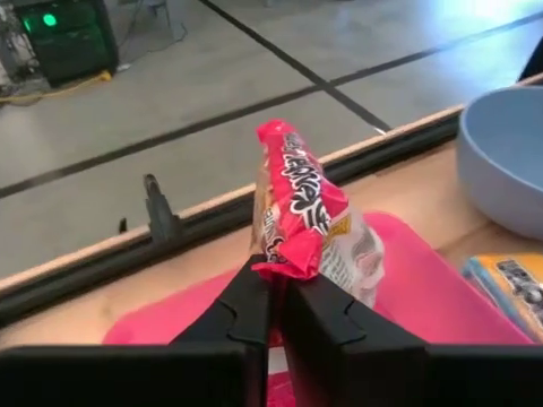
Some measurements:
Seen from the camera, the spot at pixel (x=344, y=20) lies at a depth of 3.0 m.
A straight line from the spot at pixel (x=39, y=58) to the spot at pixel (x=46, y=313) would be 2.6 m long.
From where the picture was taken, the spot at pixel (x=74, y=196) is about 1.6 m away.
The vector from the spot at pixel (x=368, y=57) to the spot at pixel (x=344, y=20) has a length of 0.7 m.
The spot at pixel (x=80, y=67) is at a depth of 2.4 m.
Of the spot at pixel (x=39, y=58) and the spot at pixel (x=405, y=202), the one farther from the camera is the spot at pixel (x=39, y=58).
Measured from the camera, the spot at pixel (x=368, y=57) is 2.5 m away.
